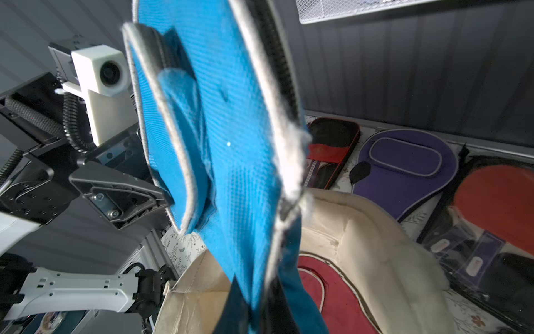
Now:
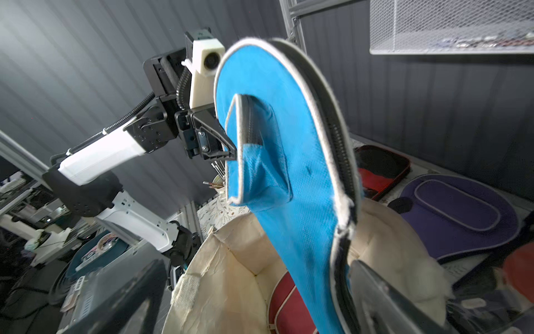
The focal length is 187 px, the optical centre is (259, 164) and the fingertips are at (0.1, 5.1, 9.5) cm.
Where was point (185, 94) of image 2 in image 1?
[80, 131]
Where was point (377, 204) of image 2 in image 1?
[347, 192]
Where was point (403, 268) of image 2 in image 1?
[389, 258]
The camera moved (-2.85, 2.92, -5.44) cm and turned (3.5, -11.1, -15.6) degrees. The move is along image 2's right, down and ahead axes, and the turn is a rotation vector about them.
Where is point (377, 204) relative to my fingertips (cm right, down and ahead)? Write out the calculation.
Same point in image 1: (347, 192)
Lens distortion: small
With the camera's turn undone = (347, 192) rotated by (-3.5, 11.1, 15.6) degrees = (383, 239)
Parallax in y = 239 − 204 = 35 px
Pixels from centre = 239 − 164 = 75 px
Depth = (focal length × move down − pixels from centre × move ahead) / parallax = (187 × 2.92 − 75 × (-5.44)) / 35 = (546.04 − (-408)) / 35 = 954.04 / 35 = 27.3 cm
Right of the camera ≈ 17.3 cm
Down from the camera ≈ 5.4 cm
Offset = (right, down, depth) − fingertips = (17.3, 5.4, 27.3) − (0.1, 5.1, 9.5) = (17.2, 0.3, 17.8) cm
Between the fingers? no
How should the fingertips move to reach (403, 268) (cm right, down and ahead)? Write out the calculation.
Same point in image 1: (389, 258)
Lens distortion: small
With the camera's turn undone = (389, 258) rotated by (-3.5, 11.1, 15.6) degrees = (418, 334)
Parallax in y = 334 − 268 = 66 px
Pixels from centre = 334 − 164 = 170 px
Depth = (focal length × move down − pixels from centre × move ahead) / parallax = (187 × 2.92 − 170 × (-5.44)) / 66 = (546.04 − (-924.8)) / 66 = 1470.84 / 66 = 22.3 cm
Right of the camera ≈ 17.3 cm
Down from the camera ≈ 11.6 cm
Offset = (right, down, depth) − fingertips = (17.3, 11.6, 22.3) − (0.1, 5.1, 9.5) = (17.2, 6.5, 12.8) cm
Between the fingers? no
